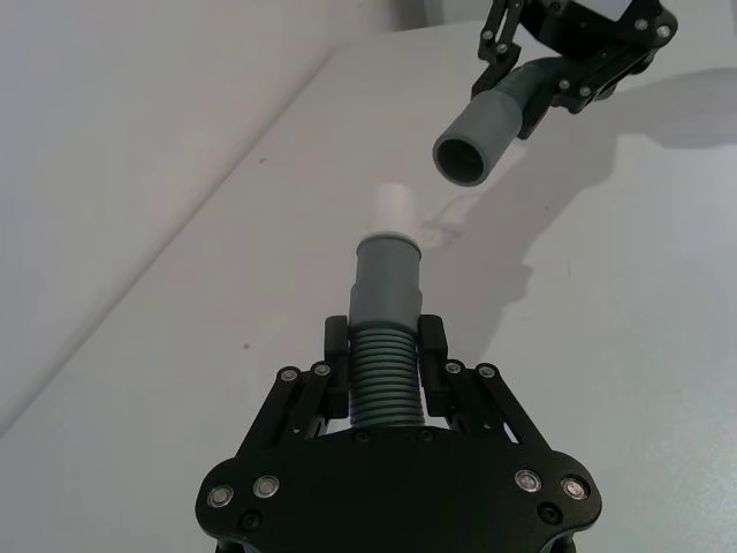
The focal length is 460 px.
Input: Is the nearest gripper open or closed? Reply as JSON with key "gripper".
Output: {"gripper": "closed"}
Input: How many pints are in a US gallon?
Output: There are 8 pints in a US gallon.
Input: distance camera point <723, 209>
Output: Somewhere near 342 millimetres.
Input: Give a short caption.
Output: Two black robot grippers with grey-ended tubes
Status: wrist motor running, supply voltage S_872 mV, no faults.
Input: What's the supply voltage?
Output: The supply voltage is S_872 mV.
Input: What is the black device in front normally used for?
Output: It is normally used for gripping and holding objects.
